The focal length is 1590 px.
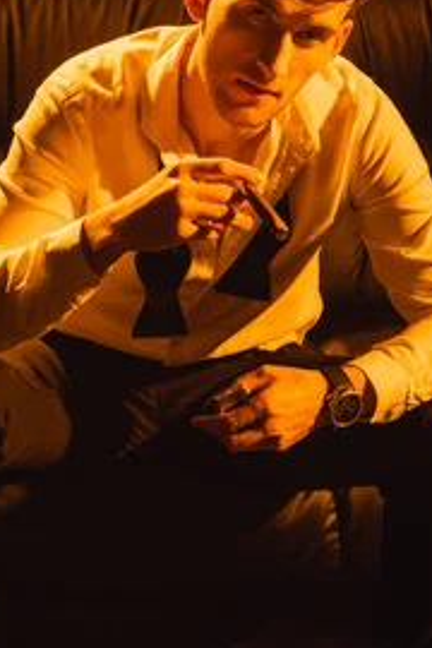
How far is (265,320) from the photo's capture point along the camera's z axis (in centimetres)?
230

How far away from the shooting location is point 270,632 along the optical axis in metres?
2.44

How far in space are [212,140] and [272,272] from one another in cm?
23

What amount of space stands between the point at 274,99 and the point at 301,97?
0.16 m

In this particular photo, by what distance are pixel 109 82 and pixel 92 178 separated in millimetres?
132

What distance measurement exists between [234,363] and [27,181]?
40cm

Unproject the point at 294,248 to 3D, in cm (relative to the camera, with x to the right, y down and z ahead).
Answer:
(11, -11, 226)

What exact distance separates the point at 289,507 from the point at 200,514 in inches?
5.6

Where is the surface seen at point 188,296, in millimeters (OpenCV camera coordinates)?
(-39, -38, 2214)

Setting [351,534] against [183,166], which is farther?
[351,534]

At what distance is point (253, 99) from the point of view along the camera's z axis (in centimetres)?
204

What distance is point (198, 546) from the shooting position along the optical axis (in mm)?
2207

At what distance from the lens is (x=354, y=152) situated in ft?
7.33

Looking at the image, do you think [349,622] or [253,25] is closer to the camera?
[253,25]

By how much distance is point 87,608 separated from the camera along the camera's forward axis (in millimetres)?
2283

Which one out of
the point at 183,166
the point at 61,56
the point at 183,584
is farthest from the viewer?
the point at 61,56

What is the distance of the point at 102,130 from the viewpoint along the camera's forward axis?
2.15 meters

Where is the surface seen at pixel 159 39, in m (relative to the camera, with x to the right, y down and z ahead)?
(-0.08, -0.39, 2.20)

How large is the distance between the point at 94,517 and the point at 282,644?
50 cm

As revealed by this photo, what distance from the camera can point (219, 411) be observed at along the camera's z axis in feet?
6.95

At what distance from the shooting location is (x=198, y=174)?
1961mm

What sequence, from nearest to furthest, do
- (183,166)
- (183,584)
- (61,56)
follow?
1. (183,166)
2. (183,584)
3. (61,56)

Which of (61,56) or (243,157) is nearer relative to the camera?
(243,157)
